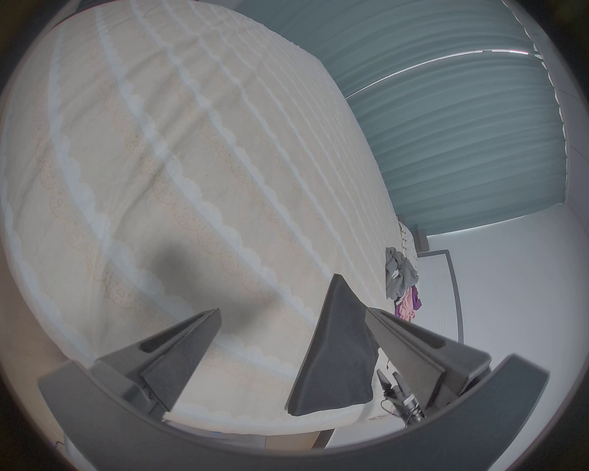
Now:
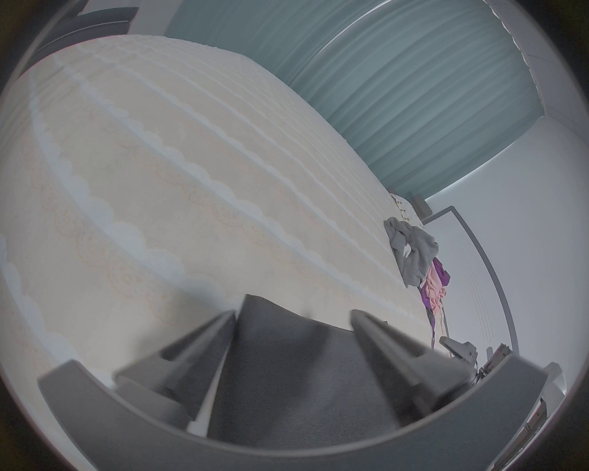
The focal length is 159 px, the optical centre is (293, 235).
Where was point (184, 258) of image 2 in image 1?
[321, 256]
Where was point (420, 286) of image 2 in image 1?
[396, 302]
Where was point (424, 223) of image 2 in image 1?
[419, 255]
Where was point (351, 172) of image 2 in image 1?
[375, 204]
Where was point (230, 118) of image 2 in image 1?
[328, 167]
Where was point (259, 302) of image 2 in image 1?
[337, 278]
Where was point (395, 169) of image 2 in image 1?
[409, 201]
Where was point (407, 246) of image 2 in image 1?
[396, 271]
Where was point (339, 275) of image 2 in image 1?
[358, 276]
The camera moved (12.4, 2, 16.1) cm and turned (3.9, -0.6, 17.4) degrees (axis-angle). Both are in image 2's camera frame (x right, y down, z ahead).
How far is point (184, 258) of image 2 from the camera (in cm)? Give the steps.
In image 1: (321, 256)
Lens distortion: too large to triangulate
Estimated depth: about 8.7 cm
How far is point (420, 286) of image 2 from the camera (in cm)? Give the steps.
In image 1: (396, 302)
Lens distortion: too large to triangulate
Estimated depth: about 49.0 cm
